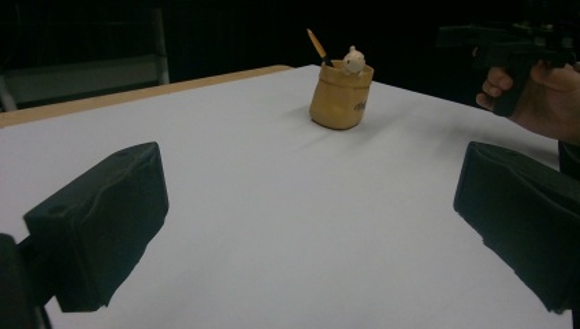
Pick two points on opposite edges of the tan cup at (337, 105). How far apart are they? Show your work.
Physical size ≈ 7.1 cm
Edges: (332, 127), (345, 73)
Size in the image = √((345 - 332)² + (127 - 73)²) = 56 px
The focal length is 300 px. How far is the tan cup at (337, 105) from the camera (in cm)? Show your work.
Distance from the camera = focal length × physical size / size in the image = 300 × 7.1 / 56 = 38.0 cm
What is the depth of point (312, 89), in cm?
56.8
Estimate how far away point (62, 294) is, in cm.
5.6
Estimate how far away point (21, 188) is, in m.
0.237
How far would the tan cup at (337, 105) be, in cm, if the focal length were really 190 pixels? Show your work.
Distance from the camera = focal length × physical size / size in the image = 190 × 7.1 / 56 = 24.1 cm
